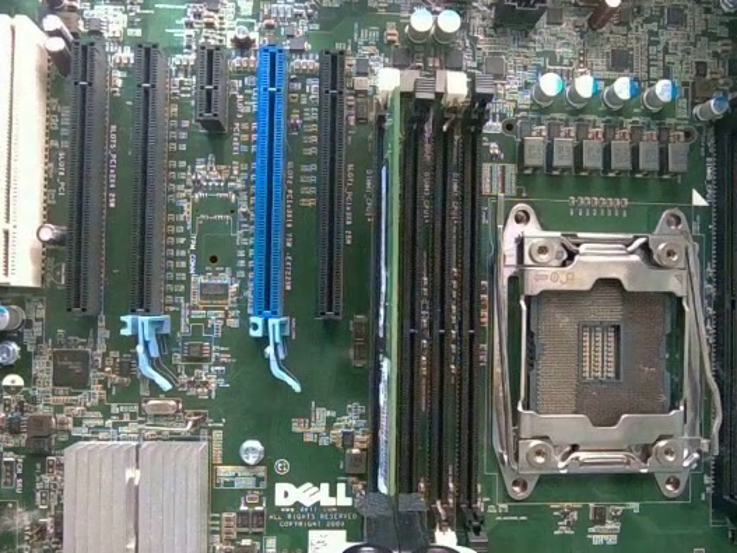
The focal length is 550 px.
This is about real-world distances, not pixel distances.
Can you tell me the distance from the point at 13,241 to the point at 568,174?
0.19 metres

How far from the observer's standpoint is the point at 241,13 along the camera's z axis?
0.20 m

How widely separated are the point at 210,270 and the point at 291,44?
0.09m

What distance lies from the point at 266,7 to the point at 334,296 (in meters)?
0.11

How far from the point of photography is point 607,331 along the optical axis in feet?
0.65

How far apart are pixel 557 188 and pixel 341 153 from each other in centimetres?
7.9

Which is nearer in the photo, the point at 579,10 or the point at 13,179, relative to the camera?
the point at 13,179

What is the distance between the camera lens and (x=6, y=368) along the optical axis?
0.18 m

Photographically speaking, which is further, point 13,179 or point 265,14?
point 265,14

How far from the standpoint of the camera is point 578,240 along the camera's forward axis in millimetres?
197

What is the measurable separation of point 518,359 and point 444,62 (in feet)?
0.36

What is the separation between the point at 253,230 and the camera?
187mm

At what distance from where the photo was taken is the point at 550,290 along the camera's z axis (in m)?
0.20

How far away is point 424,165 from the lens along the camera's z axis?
195mm

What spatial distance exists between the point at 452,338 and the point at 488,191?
5.4 cm

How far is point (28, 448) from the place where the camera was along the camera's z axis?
0.598ft

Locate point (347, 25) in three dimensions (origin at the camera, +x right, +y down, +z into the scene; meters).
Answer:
(-0.008, -0.089, 0.201)

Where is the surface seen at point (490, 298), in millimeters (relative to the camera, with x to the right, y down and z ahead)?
(43, 8, 195)

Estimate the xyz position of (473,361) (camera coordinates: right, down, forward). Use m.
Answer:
(0.037, 0.030, 0.192)

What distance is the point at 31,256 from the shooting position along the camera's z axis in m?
0.18
